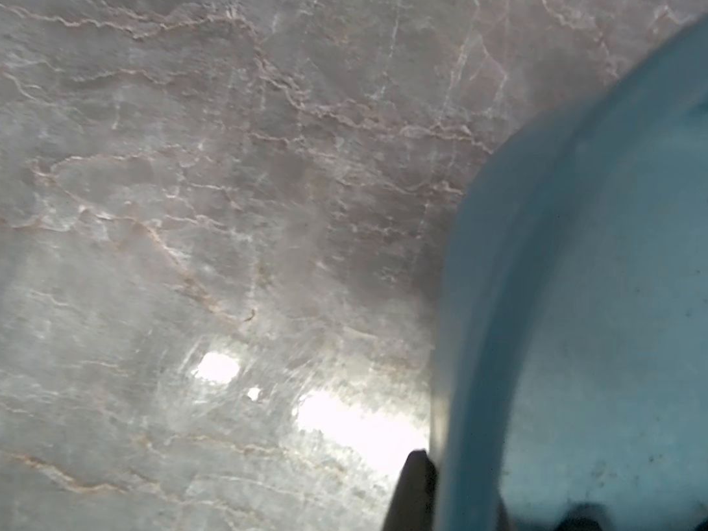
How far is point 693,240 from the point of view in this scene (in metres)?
0.100

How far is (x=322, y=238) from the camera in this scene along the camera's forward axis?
157 mm

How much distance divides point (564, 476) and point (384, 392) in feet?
0.221

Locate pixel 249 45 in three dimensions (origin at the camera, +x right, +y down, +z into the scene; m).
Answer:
(-0.033, -0.069, 0.149)

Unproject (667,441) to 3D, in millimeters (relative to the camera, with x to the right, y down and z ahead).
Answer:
(89, 47, 114)

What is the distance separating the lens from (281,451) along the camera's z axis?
0.175m

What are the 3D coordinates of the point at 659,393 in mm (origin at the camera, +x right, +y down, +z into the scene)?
(85, 34, 111)

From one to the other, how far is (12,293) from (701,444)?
0.222m

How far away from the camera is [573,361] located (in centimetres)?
11.2

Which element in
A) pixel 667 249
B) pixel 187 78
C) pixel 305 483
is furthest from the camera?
pixel 305 483

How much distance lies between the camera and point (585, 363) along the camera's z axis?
11.2 centimetres

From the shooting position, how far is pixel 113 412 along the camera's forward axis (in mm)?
176

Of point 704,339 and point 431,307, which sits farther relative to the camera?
point 431,307

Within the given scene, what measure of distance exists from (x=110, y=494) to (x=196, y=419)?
0.134 feet

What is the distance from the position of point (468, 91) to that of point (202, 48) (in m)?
0.090

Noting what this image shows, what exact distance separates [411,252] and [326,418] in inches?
2.55

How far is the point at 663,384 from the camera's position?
0.110 metres

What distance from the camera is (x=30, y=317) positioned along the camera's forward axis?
173mm

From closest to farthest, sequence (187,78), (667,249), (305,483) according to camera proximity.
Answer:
1. (667,249)
2. (187,78)
3. (305,483)

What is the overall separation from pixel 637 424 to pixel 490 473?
3.12 inches

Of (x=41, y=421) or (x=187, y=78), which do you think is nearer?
(x=187, y=78)

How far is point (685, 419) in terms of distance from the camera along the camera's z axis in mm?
112

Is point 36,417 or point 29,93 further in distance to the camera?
point 36,417
